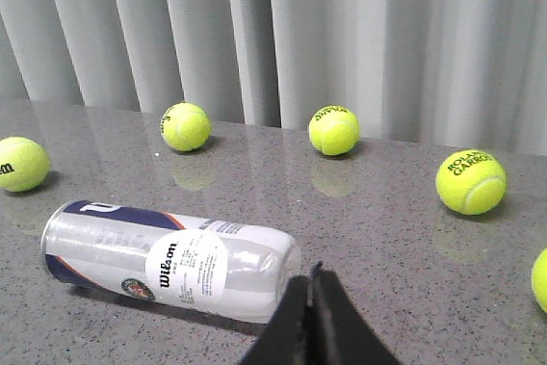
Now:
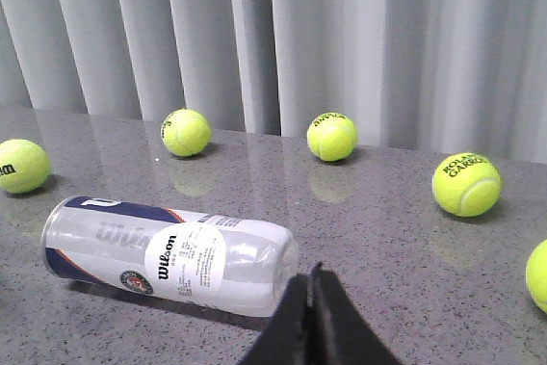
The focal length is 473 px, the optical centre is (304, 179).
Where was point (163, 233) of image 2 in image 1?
[163, 241]
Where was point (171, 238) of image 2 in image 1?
[172, 246]
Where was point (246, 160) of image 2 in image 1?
[246, 155]
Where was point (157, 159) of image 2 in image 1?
[157, 154]
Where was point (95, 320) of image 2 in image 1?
[98, 326]
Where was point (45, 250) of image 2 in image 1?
[45, 257]
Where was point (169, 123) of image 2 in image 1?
[168, 118]
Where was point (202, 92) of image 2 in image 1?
[201, 84]
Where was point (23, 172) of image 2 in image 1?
[22, 171]
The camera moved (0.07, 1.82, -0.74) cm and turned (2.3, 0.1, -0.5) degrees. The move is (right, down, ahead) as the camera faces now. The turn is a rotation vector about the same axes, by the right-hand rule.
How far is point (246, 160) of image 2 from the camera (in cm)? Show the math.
Match in image 1: (246, 155)
Lens distortion: small
With the camera's turn undone = (246, 155) rotated by (-2.3, -0.1, 0.5) degrees = (245, 173)
Parallax in y = 173 − 160 = 13 px
Pixels from centre = 173 − 179 = -6 px
Depth = (focal length × move down − pixels from centre × move ahead) ÷ parallax = (473 × 1.82 − (-6) × (-0.74)) ÷ 13 = (860.86 − 4.44) ÷ 13 = 856.42 ÷ 13 = 65.9 cm
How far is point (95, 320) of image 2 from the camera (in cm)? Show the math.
Match in image 1: (98, 326)
Lens distortion: small
With the camera's turn undone = (98, 326) rotated by (-2.3, -0.1, 0.5) degrees = (93, 345)
Parallax in y = 345 − 320 = 25 px
Pixels from centre = 345 − 179 = 166 px
Depth = (focal length × move down − pixels from centre × move ahead) ÷ parallax = (473 × 1.82 − 166 × (-0.74)) ÷ 25 = (860.86 − (-122.84)) ÷ 25 = 983.7 ÷ 25 = 39.3 cm
